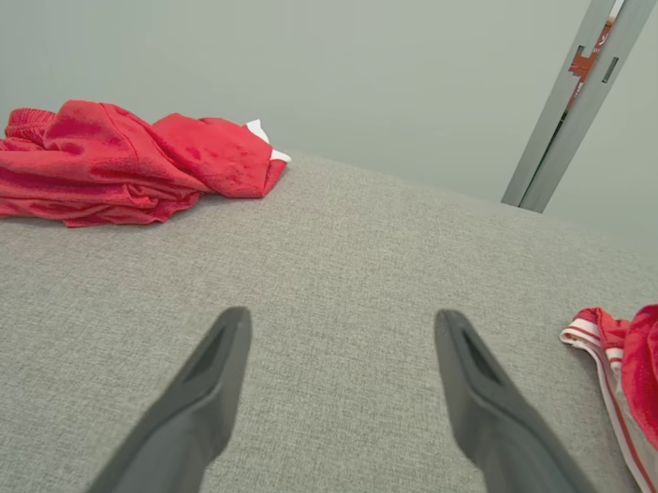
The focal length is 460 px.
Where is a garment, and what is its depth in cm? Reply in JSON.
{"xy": [85, 166], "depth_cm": 26.9}
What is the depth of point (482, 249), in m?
0.361
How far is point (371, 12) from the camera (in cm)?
63.6
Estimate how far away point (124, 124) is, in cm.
28.9
